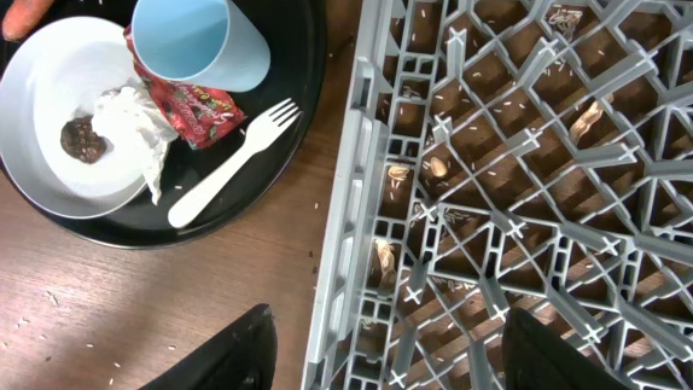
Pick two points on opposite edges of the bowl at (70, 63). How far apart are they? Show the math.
Real span ~ 18.6 cm
Edge pixels: (64, 20), (75, 218)
Apparent span = sqrt((75 - 64)**2 + (218 - 20)**2) = 198 px
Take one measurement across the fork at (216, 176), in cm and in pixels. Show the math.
Real span ~ 16.0 cm
Edge pixels: (170, 223), (292, 102)
Apparent span = sqrt((292 - 170)**2 + (223 - 102)**2) = 172 px
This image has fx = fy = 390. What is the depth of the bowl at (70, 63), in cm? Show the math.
Depth = focal length * real span / apparent span = 390 * 18.6 / 198 = 36.6 cm
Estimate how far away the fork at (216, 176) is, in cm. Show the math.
Depth = focal length * real span / apparent span = 390 * 16.0 / 172 = 36.3 cm
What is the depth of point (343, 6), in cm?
34.3
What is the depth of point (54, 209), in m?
0.37
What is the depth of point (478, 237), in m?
0.31
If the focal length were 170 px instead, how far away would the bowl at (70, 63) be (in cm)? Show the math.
Depth = focal length * real span / apparent span = 170 * 18.6 / 198 = 16.0 cm
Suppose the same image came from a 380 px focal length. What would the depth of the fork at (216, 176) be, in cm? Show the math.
Depth = focal length * real span / apparent span = 380 * 16.0 / 172 = 35.3 cm
